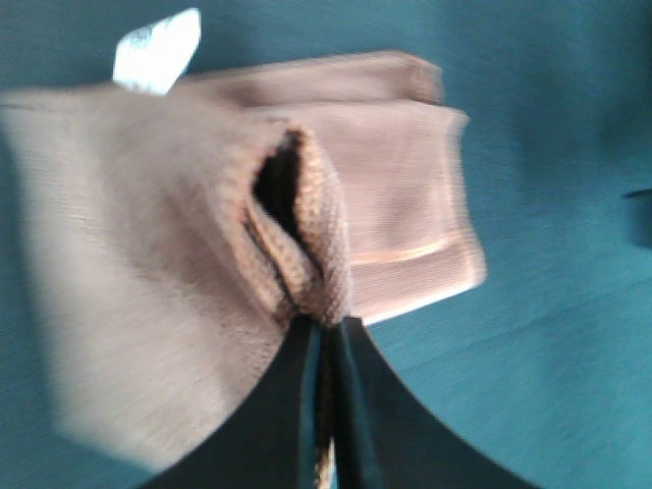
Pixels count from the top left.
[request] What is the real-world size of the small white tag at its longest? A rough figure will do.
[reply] 39 mm
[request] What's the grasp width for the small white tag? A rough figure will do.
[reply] 26 mm
